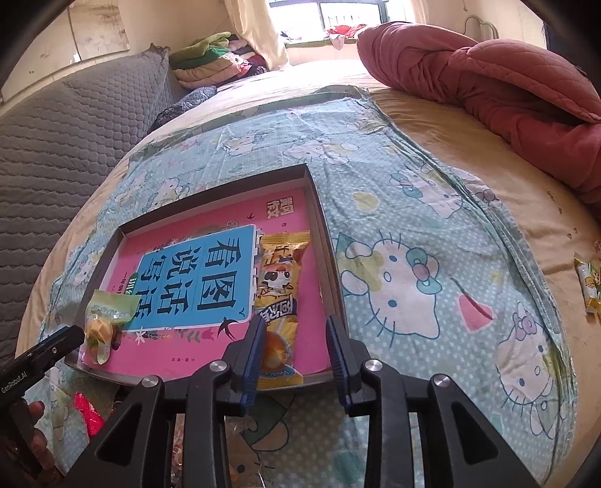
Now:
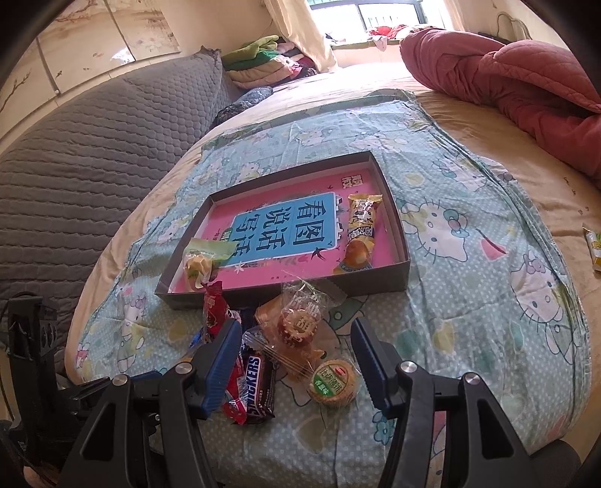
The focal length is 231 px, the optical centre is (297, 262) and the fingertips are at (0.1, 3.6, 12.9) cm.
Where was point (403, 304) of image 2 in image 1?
[343, 414]
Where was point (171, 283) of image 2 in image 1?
[80, 347]
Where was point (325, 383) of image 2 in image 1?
out of view
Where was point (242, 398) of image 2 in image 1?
out of view
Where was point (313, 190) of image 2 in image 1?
[230, 221]
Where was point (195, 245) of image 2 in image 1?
[99, 299]
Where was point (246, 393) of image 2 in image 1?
out of view
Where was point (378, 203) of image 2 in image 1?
[306, 247]
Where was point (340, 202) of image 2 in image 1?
[260, 241]
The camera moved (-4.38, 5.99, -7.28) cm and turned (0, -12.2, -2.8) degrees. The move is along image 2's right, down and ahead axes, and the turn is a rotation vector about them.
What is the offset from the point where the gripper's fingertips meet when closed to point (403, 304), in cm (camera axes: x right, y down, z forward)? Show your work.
Match in image 1: (343, 414)
Lens distortion: too large to triangulate
Depth by eye ≈ 18.5 cm
Right of the camera ≈ 9.3 cm
Down from the camera ≈ 3.7 cm
Offset = (right, down, depth) - fingertips = (9.3, 3.7, 18.5) - (0.1, 3.6, 12.9) = (9.2, 0.1, 5.6) cm
Would the fingertips close on that exact spot? no
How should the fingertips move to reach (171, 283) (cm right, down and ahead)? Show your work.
Match in image 1: (80, 347)
Lens distortion: too large to triangulate
Depth by eye ≈ 29.3 cm
Right of the camera ≈ -18.0 cm
Down from the camera ≈ 3.0 cm
Offset = (right, down, depth) - fingertips = (-18.0, 3.0, 29.3) - (0.1, 3.6, 12.9) = (-18.1, -0.6, 16.4) cm
Would the fingertips close on that exact spot? no
